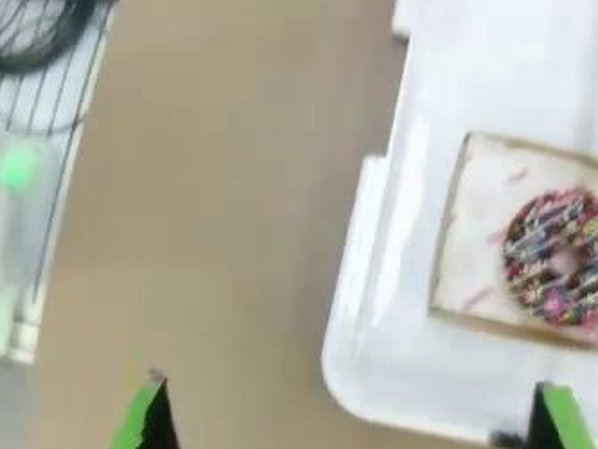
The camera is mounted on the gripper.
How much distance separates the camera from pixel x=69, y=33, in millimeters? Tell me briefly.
Pixel x=69, y=33 has a depth from the camera of 694 millimeters.
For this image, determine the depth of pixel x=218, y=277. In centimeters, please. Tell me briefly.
Pixel x=218, y=277 is at a depth of 49.1 centimeters.
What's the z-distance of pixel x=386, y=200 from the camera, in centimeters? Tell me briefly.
The depth of pixel x=386, y=200 is 46.1 centimeters.
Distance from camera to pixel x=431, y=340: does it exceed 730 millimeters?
no
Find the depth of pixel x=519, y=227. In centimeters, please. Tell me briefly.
The estimated depth of pixel x=519, y=227 from the camera is 42.7 centimeters.
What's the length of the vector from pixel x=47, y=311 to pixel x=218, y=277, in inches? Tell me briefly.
Going straight from pixel x=47, y=311 to pixel x=218, y=277 covers 6.0 inches.
